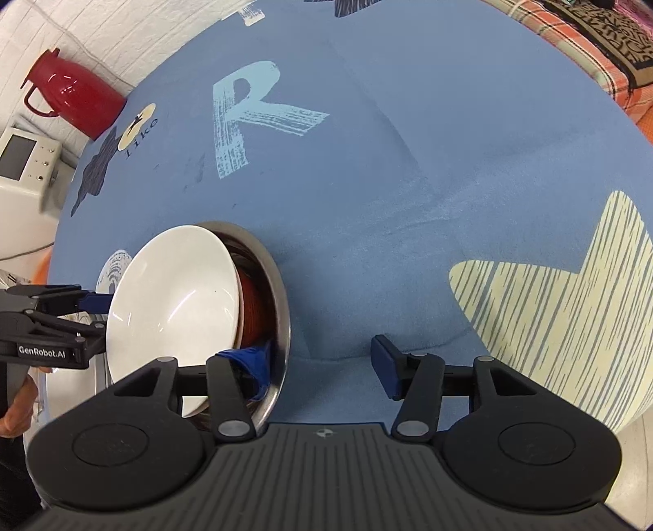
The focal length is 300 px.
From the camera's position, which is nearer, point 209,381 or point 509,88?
point 209,381

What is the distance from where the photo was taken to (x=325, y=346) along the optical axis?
0.593ft

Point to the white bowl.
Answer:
[171,302]

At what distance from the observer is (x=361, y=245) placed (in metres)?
0.193

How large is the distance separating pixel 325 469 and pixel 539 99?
0.269 metres

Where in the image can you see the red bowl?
[253, 310]

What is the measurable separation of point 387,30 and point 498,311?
0.308m

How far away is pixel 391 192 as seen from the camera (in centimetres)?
19.6

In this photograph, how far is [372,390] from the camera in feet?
0.531

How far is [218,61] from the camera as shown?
389 mm

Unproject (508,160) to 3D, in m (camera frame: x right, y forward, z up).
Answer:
(0.122, 0.170, 0.070)

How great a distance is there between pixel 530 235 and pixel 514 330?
58 mm

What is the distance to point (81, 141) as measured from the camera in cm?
63.9

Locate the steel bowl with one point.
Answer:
(282, 302)

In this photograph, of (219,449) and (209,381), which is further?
(209,381)

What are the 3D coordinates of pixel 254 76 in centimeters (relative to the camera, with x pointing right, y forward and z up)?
(-8.9, 31.9, 23.5)

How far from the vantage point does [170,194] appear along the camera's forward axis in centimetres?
29.7

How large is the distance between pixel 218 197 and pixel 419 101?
19.3 centimetres

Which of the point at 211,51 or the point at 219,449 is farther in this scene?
the point at 211,51

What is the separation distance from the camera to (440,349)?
0.155 metres
